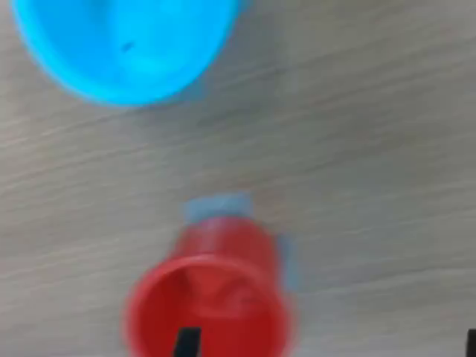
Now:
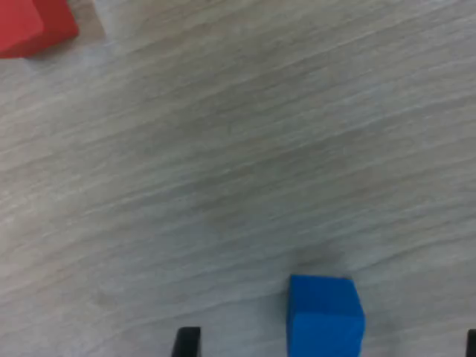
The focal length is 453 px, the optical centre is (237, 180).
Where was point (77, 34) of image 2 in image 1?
out of view
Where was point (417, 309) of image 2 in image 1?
out of view
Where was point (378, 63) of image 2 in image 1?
out of view
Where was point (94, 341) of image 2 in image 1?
out of view
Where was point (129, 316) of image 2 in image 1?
out of view
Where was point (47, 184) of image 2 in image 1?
out of view
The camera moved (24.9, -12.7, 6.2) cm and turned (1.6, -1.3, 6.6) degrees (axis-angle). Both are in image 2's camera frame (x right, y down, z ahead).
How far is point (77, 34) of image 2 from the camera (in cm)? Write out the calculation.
Match in image 1: out of view, so can't triangulate
Depth ≈ 16.2 cm
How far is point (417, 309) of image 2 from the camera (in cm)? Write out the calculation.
Match in image 1: out of view, so can't triangulate
Depth ≈ 18.6 cm
